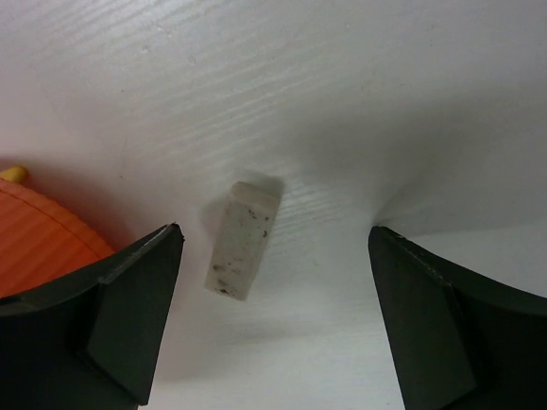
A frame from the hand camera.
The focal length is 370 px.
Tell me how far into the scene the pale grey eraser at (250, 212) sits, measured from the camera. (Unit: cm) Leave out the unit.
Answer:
14.5
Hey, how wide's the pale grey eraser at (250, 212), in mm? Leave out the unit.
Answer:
20
